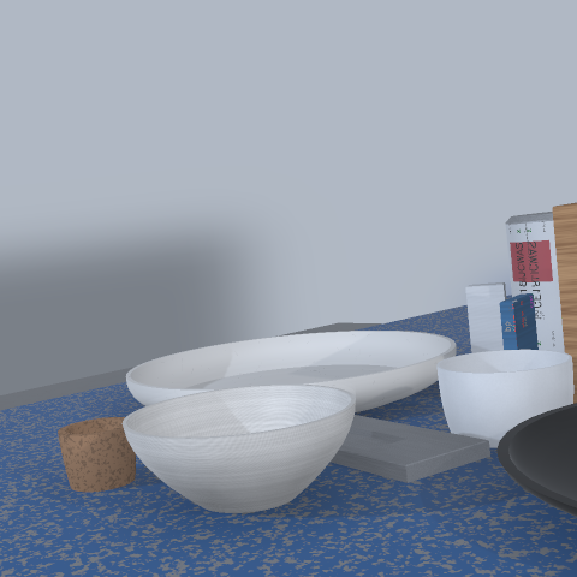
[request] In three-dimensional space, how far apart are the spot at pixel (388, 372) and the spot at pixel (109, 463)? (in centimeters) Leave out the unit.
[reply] 18
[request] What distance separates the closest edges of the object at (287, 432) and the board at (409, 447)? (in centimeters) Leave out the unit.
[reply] 2
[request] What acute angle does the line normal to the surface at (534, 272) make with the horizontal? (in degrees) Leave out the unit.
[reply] 0
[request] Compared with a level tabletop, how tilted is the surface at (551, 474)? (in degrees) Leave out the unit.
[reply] 24
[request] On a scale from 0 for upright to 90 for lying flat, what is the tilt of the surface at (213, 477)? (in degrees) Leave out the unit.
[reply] 35
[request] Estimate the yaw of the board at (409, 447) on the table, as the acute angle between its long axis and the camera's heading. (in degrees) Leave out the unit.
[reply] 35
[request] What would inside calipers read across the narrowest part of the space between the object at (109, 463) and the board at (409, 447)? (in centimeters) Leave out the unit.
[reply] 8
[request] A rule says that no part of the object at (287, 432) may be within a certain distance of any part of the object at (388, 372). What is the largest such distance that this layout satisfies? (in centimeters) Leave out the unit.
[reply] 6
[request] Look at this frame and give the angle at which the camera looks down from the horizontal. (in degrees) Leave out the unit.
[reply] 4
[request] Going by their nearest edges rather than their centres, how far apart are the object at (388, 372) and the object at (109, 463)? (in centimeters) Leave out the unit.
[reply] 7
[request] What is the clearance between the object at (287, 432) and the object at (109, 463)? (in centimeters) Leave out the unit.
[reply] 2
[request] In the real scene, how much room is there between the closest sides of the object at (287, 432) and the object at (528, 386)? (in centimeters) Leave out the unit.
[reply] 7
